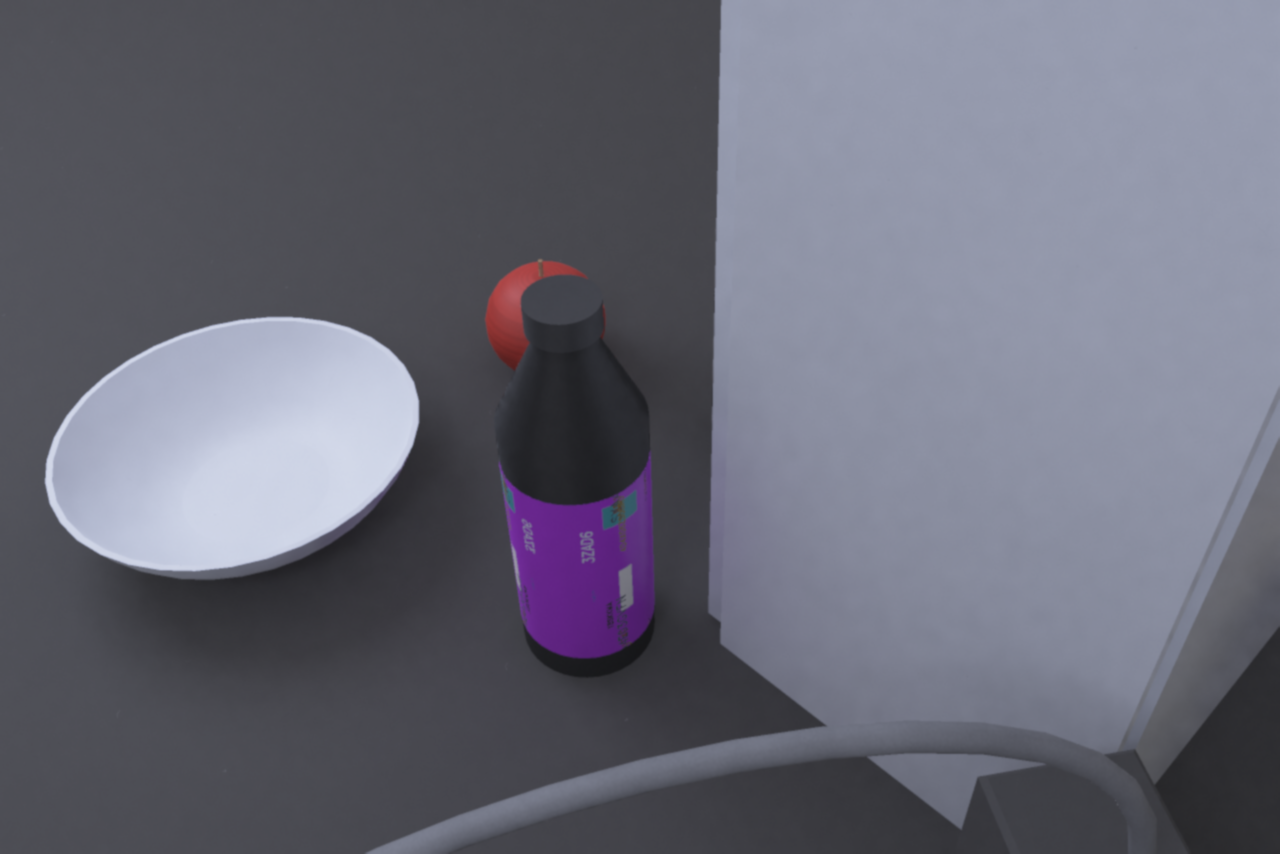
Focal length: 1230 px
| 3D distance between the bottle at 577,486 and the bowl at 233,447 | 10.9 inches |
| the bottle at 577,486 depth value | 18.6 inches |
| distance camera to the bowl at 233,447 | 26.2 inches |
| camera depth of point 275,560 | 22.0 inches |
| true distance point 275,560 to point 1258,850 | 17.0 inches |
